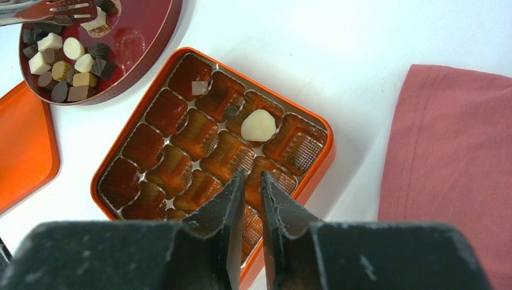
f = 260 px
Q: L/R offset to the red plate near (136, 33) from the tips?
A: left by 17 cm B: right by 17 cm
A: A: left by 17 cm
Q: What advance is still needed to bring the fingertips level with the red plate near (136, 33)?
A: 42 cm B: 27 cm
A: B: 27 cm
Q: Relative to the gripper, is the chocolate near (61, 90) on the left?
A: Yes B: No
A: A: Yes
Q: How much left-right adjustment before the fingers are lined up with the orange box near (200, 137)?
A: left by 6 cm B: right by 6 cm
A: A: left by 6 cm
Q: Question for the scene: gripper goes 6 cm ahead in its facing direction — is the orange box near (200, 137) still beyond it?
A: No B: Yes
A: B: Yes
